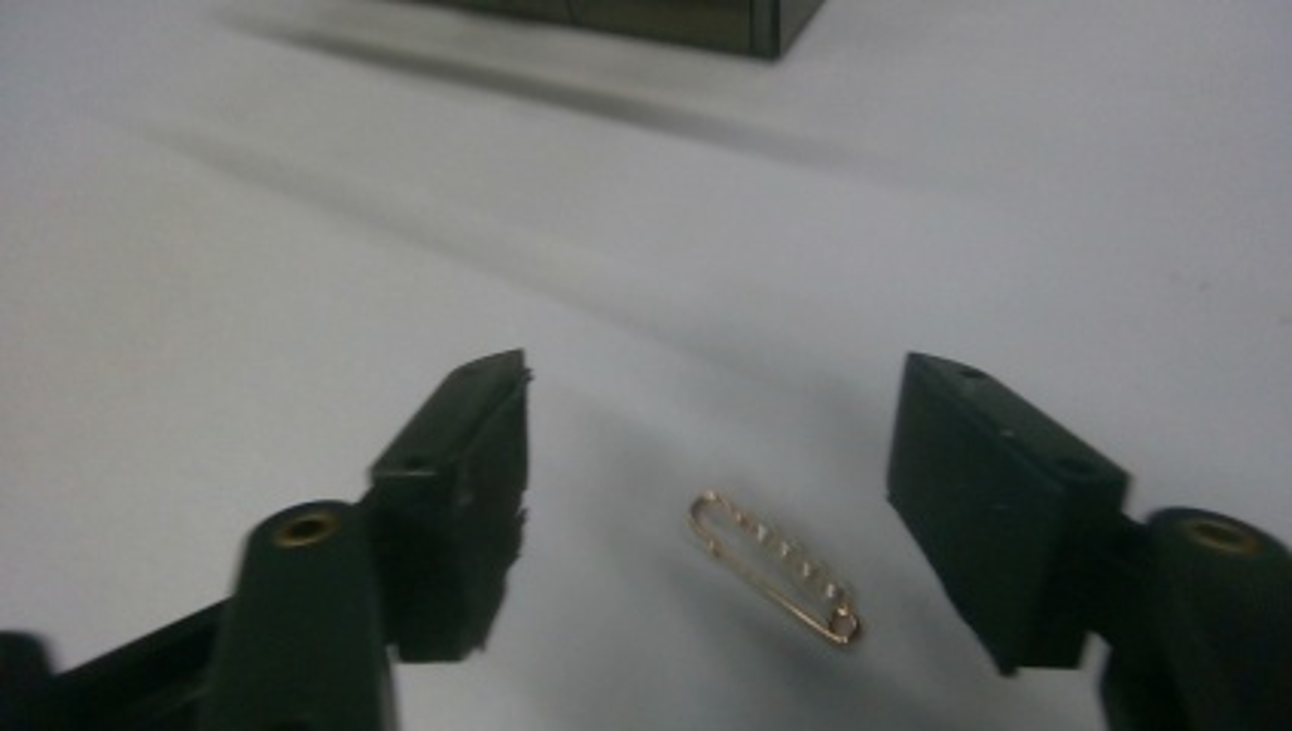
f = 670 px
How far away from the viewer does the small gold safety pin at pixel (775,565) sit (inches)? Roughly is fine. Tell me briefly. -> The small gold safety pin at pixel (775,565) lies at roughly 5 inches from the camera.
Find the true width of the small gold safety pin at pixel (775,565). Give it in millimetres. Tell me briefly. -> The true width of the small gold safety pin at pixel (775,565) is 12 millimetres.
